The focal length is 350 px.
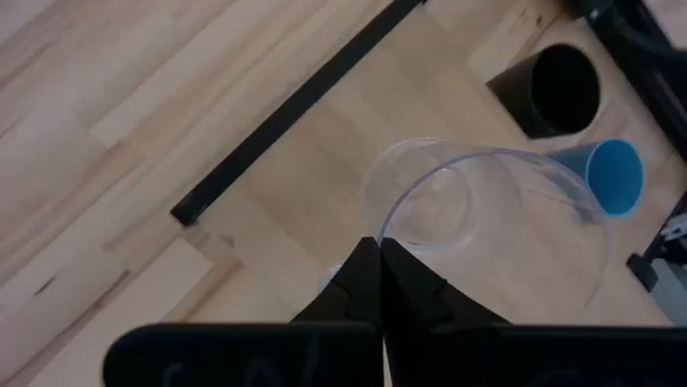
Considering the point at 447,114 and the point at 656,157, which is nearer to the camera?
the point at 447,114

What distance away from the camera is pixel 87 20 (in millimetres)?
296

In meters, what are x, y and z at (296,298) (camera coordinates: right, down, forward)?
(-0.029, 0.060, 0.206)

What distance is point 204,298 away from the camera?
1.070 ft

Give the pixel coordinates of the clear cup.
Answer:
(472, 215)

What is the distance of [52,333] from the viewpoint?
0.29 meters

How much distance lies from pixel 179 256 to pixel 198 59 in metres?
0.18

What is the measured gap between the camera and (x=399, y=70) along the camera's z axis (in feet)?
0.73

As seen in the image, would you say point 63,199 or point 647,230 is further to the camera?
point 647,230

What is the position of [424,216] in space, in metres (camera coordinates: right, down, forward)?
(0.043, 0.011, 0.192)

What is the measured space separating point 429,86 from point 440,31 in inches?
1.45

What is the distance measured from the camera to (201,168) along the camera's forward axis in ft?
1.06

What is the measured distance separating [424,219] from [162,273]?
251 mm

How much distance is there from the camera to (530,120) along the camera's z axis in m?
0.29

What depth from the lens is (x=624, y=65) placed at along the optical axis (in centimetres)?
47.2

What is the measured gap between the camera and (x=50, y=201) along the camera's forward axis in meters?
0.29

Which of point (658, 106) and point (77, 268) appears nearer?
point (77, 268)

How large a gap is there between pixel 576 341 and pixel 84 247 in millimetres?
364
